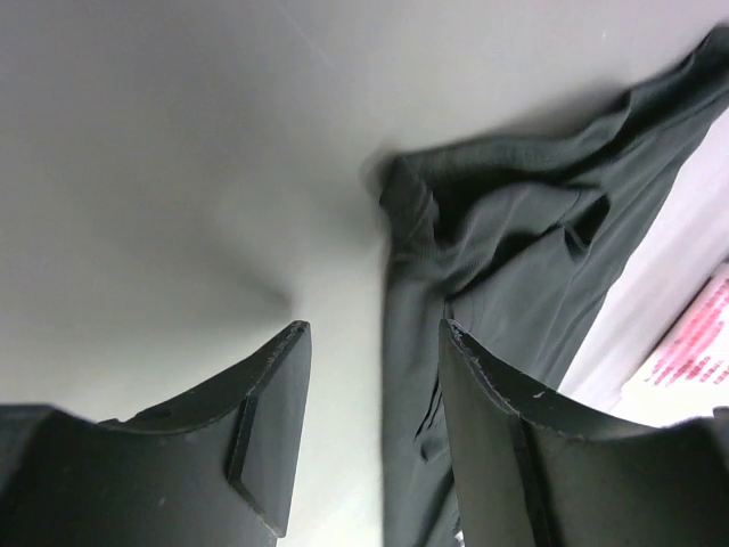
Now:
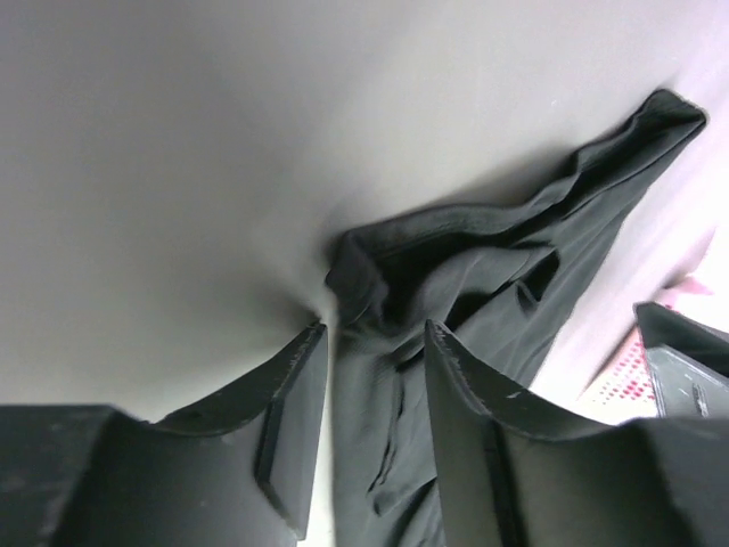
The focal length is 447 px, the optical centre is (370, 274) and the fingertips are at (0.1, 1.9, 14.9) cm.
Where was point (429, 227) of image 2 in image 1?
[478, 158]
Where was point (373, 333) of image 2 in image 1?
[424, 256]
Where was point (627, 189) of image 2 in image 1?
[682, 131]
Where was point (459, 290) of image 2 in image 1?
[505, 226]
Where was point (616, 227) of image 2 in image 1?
[672, 174]
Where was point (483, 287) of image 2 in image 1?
[530, 227]
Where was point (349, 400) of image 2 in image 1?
[399, 330]
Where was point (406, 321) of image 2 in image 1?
[455, 248]
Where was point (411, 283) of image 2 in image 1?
[461, 210]
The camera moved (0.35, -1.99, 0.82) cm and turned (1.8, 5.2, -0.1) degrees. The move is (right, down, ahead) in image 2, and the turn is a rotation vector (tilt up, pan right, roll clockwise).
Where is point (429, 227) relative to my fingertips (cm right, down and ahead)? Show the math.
Match in image 1: (478, 158)
Lens distortion: small
Without the rotation = (478, 158) rotated by (-1.8, -5.2, 0.1) degrees = (435, 175)
Parallax in y = 175 − 227 = -52 px
Pixels from centre = 175 − 274 = -99 px
Depth = (focal length × move down − pixels from centre × move ahead) / parallax = (447 × (-1.99) − (-99) × 0.82) / (-52) = (-889.53 − (-81.18)) / (-52) = -808.35 / (-52) = 15.5 cm
Right of the camera = (x − centre x) × depth / focal length = (429 − 370) × 15.5 / 447 = 2.0 cm
Down from the camera = (y − centre y) × depth / focal length = (227 − 274) × 15.5 / 447 = -1.6 cm
From the fingertips = (right, down, depth) − fingertips = (2.0, -1.6, 15.5) − (0.1, 1.9, 14.9) = (1.9, -3.5, 0.6) cm
If I closed now, would that point be between the fingertips? no
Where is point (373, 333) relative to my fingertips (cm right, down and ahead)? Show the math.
Match in image 1: (424, 256)
Lens distortion: small
Without the rotation = (424, 256) rotated by (-1.8, -5.2, 0.1) degrees = (383, 270)
Parallax in y = 270 − 333 = -63 px
Pixels from centre = 270 − 274 = -4 px
Depth = (focal length × move down − pixels from centre × move ahead) / parallax = (447 × (-1.99) − (-4) × 0.82) / (-63) = (-889.53 − (-3.28)) / (-63) = -886.25 / (-63) = 14.1 cm
Right of the camera = (x − centre x) × depth / focal length = (373 − 370) × 14.1 / 447 = 0.1 cm
Down from the camera = (y − centre y) × depth / focal length = (333 − 274) × 14.1 / 447 = 1.9 cm
From the fingertips = (right, down, depth) − fingertips = (0.1, 1.9, 14.1) − (0.1, 1.9, 14.9) = (0.0, 0.0, -0.8) cm
If I closed now, would that point be between the fingertips? yes
